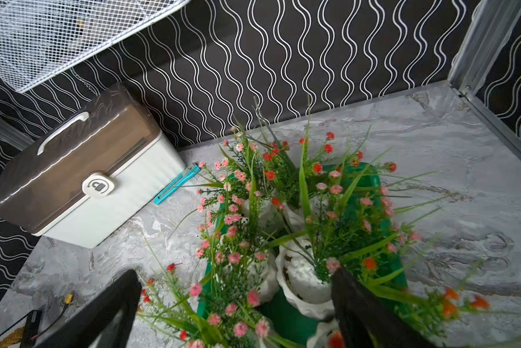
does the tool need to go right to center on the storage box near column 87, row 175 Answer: no
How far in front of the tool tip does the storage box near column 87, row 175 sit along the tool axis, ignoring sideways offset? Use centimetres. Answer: about 29.3 centimetres
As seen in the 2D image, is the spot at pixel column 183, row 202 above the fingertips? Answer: yes
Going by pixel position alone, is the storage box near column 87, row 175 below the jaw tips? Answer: no
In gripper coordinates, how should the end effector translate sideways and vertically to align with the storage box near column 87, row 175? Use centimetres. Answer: 31.4 centimetres to the left / 10.2 centimetres down
